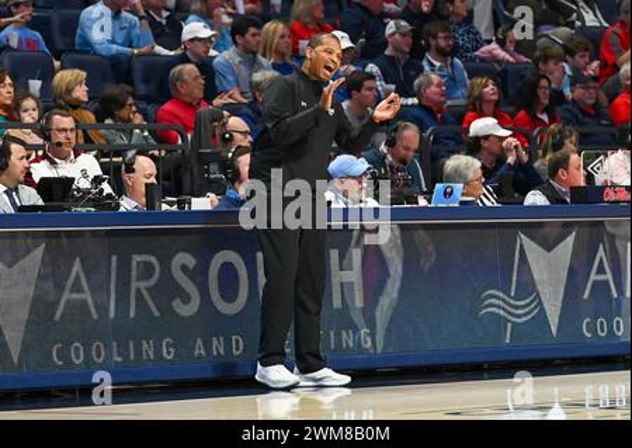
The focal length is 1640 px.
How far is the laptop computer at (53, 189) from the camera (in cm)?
1139.8
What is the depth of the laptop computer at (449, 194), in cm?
1231.2
